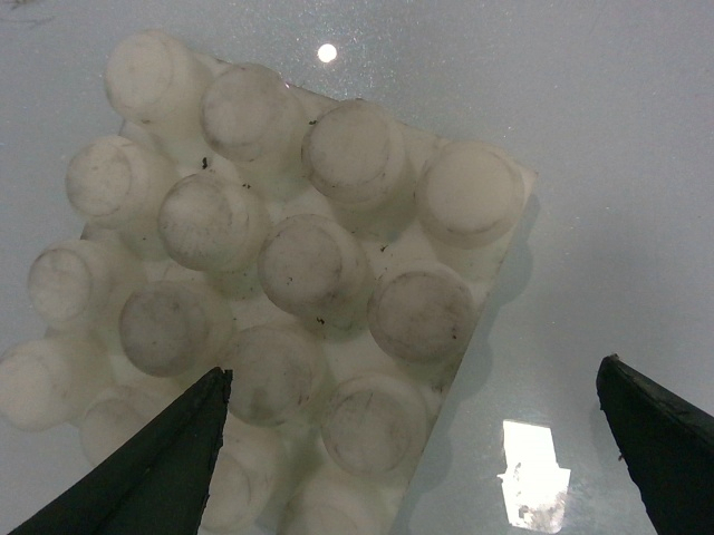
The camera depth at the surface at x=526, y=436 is 13.7 cm.
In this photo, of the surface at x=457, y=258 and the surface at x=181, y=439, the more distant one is the surface at x=457, y=258.
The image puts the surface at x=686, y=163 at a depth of 13.1 cm.
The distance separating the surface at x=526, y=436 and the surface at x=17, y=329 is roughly 19.0 cm.
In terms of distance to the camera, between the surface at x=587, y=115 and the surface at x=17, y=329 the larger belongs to the surface at x=17, y=329.
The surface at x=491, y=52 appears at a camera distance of 14.2 cm.
